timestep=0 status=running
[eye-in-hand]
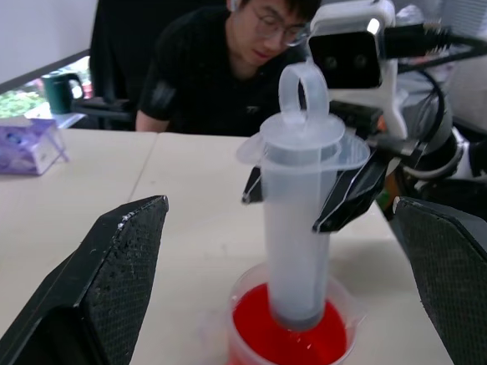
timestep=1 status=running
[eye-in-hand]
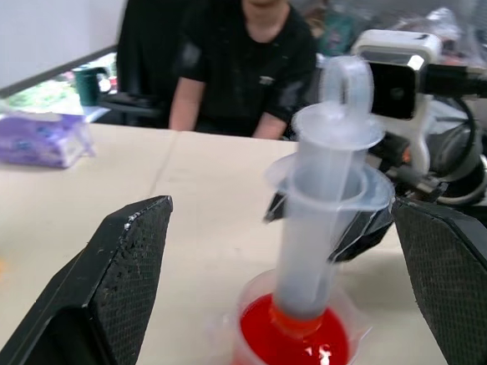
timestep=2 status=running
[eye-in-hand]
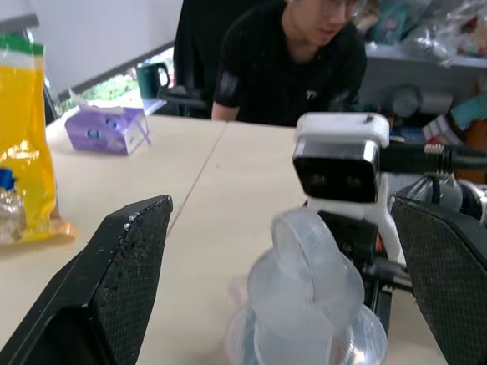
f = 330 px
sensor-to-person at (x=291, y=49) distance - 871 mm
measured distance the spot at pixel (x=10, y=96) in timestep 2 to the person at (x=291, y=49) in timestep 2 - 706 mm
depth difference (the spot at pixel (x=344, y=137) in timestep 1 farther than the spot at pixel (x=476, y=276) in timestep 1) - 69 mm
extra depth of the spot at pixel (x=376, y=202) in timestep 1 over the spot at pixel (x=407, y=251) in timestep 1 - 54 mm
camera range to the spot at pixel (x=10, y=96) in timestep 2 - 330 mm
